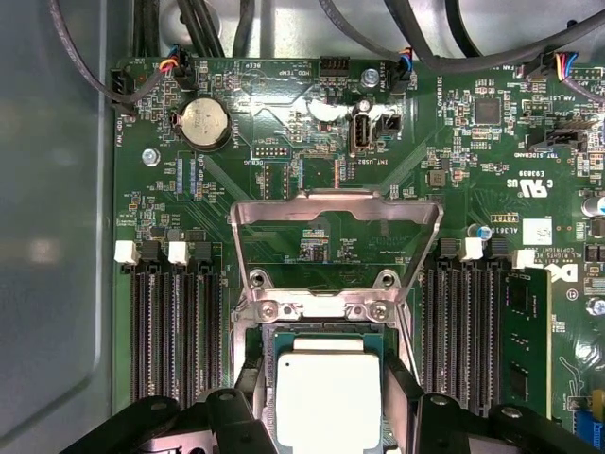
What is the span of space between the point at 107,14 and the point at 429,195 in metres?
0.157

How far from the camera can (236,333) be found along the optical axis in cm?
15.9

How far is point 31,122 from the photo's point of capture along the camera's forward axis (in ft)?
0.372

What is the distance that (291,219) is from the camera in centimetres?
16.1

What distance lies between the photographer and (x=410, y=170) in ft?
0.533

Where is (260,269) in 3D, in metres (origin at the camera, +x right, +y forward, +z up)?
(-0.017, 0.160, -0.015)

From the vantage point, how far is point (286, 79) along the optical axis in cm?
16.2

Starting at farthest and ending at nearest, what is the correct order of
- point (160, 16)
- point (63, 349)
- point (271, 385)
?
point (160, 16), point (271, 385), point (63, 349)

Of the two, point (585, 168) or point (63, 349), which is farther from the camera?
point (585, 168)

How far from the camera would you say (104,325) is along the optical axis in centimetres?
15.5

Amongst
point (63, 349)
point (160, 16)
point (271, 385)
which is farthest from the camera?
point (160, 16)

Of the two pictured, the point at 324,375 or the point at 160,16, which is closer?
the point at 324,375

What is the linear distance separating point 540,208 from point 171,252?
157 mm

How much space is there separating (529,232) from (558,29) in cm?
10.1

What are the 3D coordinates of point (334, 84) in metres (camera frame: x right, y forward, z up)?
(0.015, 0.162, 0.065)

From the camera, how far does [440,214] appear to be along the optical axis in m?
0.160

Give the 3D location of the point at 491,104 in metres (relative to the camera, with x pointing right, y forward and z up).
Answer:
(0.083, 0.163, 0.057)

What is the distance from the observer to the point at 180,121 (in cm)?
15.4

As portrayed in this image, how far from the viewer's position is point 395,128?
15.5cm

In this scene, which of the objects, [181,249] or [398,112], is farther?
[398,112]

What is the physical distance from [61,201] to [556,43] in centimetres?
20.1

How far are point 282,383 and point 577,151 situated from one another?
162 mm
